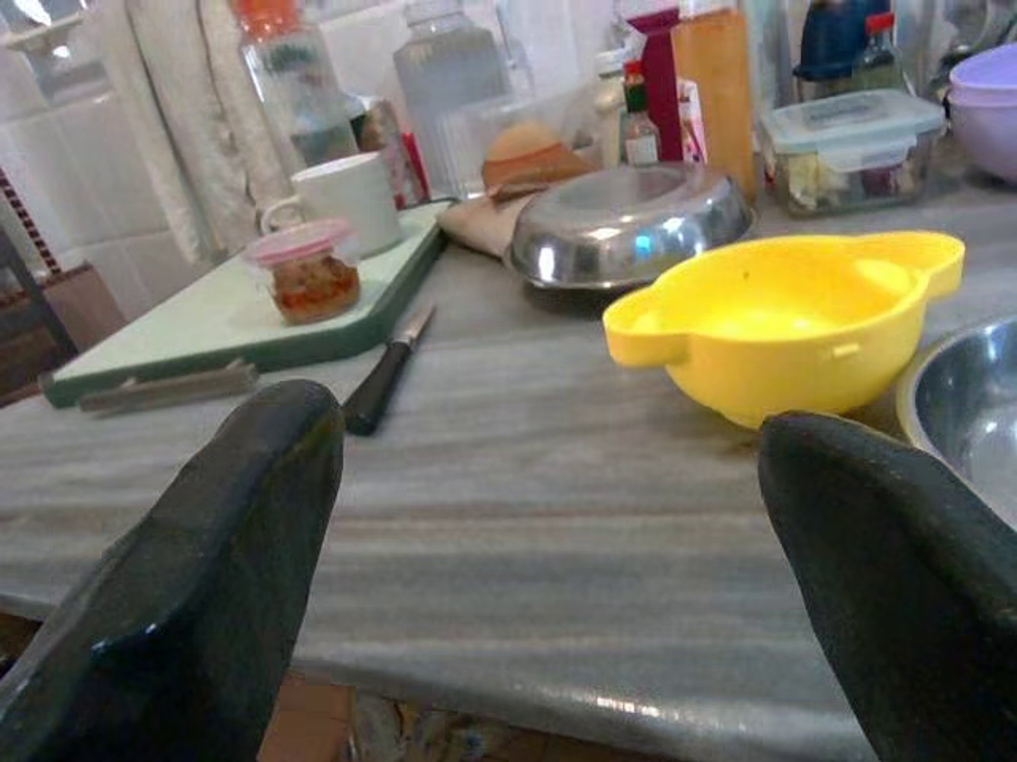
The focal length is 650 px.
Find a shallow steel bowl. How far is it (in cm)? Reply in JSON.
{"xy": [609, 229], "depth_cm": 39.5}
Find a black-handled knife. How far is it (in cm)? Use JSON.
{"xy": [366, 405], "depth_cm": 34.8}
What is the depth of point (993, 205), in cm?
41.9
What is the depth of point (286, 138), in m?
0.659
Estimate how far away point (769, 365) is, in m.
0.227
